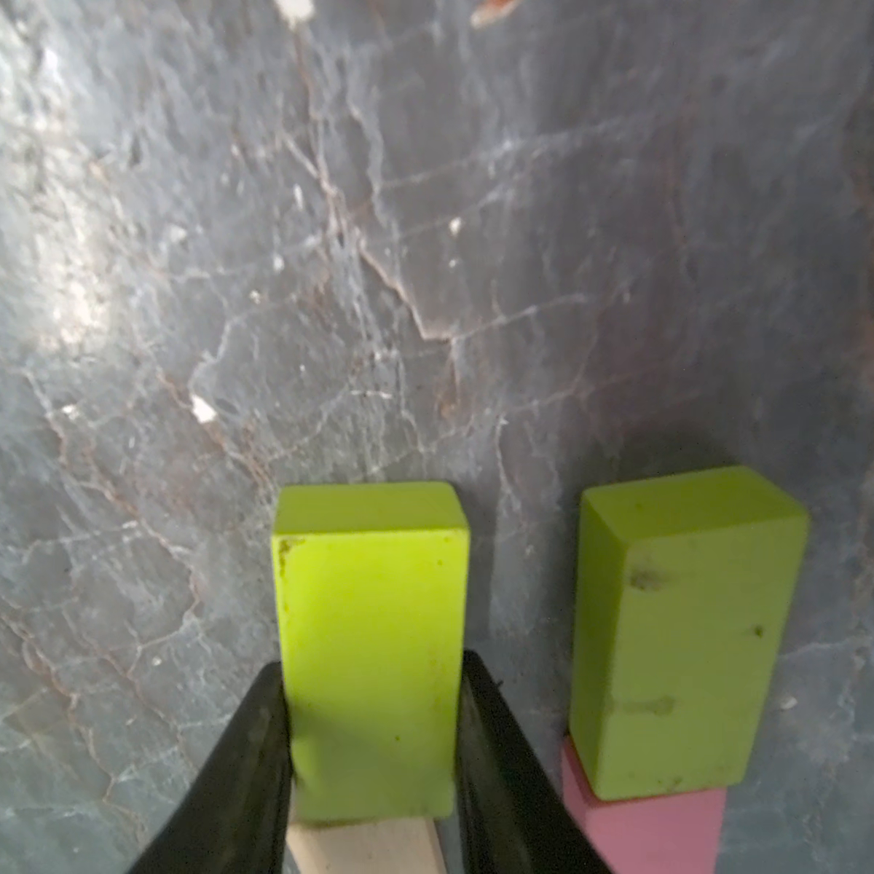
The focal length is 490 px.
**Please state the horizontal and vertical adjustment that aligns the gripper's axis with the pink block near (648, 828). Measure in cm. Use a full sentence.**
The end effector points straight at the pink block near (648, 828) after shifting 5.8 centimetres right and 2.8 centimetres down.

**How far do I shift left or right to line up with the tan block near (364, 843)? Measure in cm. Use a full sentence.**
The horizontal offset in the image from the tool tip to the tan block near (364, 843) is 0.1 centimetres left.

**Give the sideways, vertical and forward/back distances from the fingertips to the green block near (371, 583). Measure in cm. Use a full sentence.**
In gripper coordinates, the offset from the fingertips to the green block near (371, 583) is 0.0 centimetres right, 3.4 centimetres up and 0.5 centimetres back.

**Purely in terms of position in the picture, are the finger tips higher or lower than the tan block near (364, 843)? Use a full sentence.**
In the picture, the finger tips appear higher than the tan block near (364, 843).

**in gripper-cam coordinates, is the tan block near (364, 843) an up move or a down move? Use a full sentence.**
Seen from the hand camera, aiming at the tan block near (364, 843) calls for a shift down.

